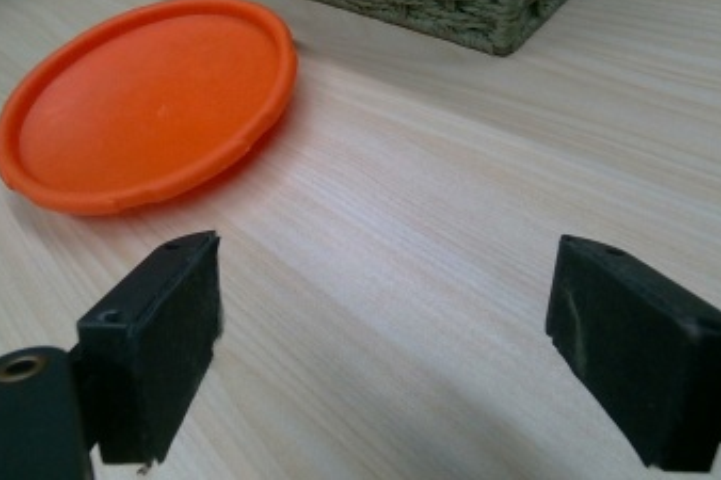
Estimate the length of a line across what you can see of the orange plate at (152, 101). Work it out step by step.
True span ~ 14.4 cm
Edges: (2, 178), (288, 35)
Span in pixels = sqrt((288 - 2)**2 + (178 - 35)**2) = 320 px
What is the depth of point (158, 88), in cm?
24.4
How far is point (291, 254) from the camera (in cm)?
17.6
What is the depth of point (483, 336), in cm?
14.4
